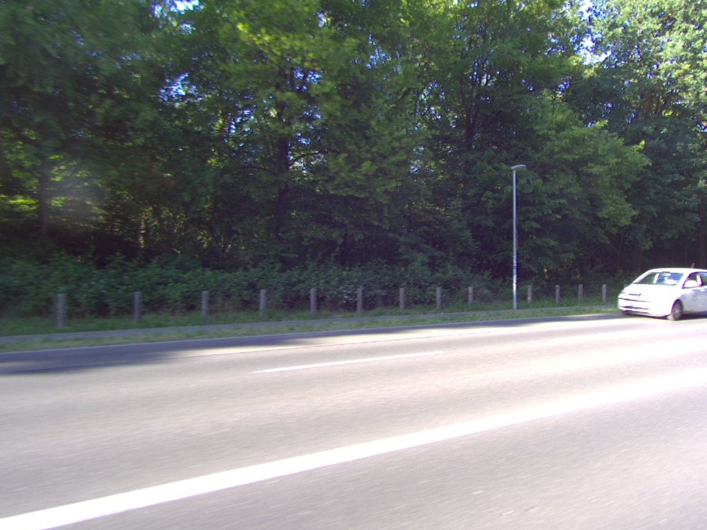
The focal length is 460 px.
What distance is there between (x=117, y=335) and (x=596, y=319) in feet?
36.4

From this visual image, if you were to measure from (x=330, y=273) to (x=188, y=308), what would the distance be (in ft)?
15.0

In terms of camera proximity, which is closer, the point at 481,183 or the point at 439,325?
the point at 439,325

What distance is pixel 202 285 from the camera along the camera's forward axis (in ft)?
47.0

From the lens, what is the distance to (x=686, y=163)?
24965mm

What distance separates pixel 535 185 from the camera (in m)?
21.2

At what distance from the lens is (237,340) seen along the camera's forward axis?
865cm

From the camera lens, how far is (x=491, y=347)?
7.90 m

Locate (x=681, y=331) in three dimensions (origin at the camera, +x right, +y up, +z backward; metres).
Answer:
(7.31, -1.42, -9.87)

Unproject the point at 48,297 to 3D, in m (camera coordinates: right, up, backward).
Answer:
(-7.90, -0.80, -12.52)

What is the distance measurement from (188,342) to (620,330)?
29.2 ft

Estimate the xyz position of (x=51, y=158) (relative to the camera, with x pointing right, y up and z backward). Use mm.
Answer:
(-7678, 2613, -12284)

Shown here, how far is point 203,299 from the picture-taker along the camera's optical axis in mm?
13340

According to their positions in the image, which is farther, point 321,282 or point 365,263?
point 365,263

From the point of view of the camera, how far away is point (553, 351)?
24.9 ft

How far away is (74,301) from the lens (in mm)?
12989

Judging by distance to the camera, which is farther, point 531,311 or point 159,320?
point 531,311

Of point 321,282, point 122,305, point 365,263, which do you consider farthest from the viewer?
point 365,263

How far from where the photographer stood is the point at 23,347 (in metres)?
8.05

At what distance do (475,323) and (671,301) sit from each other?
6.80 m

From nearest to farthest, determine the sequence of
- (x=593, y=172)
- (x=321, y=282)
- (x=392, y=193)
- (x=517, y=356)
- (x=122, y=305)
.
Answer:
(x=517, y=356) < (x=122, y=305) < (x=321, y=282) < (x=392, y=193) < (x=593, y=172)

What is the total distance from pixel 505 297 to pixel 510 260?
3.21m

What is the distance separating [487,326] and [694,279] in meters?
7.98
